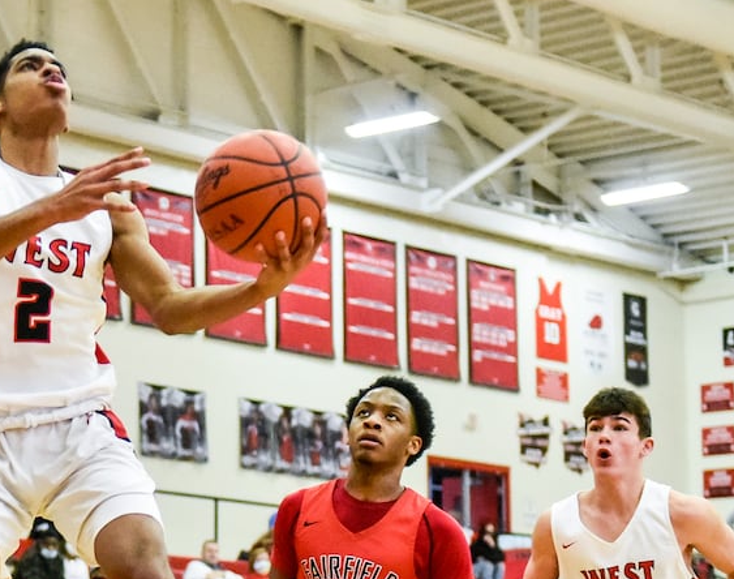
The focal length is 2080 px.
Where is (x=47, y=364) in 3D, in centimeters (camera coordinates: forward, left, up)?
(558, 86, -20)

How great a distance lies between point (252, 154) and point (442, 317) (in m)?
22.1

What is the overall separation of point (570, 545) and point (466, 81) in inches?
818

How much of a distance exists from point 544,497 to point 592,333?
2.82 m

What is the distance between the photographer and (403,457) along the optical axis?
6.86 metres

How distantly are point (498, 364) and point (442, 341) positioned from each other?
1074 millimetres

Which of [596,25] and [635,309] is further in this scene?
[635,309]

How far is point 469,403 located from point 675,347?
5.07 metres

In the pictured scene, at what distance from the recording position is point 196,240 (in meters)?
24.9

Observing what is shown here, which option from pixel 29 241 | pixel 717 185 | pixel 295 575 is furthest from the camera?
pixel 717 185

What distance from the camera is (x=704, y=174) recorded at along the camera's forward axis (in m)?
29.6

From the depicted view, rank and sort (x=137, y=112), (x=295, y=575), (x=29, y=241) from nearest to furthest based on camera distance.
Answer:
(x=29, y=241) < (x=295, y=575) < (x=137, y=112)

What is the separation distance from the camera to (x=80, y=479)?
548 centimetres

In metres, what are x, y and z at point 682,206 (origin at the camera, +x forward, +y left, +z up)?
(30.79, -4.57, 1.19)

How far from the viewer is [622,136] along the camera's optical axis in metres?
28.7

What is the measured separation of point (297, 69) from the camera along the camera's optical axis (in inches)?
1034

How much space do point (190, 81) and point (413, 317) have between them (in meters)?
4.65

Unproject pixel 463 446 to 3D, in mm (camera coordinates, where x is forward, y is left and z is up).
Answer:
(27570, -1268, -2073)

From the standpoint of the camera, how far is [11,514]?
18.0 ft

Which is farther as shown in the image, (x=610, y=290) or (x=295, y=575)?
(x=610, y=290)

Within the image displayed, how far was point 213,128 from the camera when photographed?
25.0m

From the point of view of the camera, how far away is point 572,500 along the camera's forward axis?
24.7 ft

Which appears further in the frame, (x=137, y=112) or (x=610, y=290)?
(x=610, y=290)
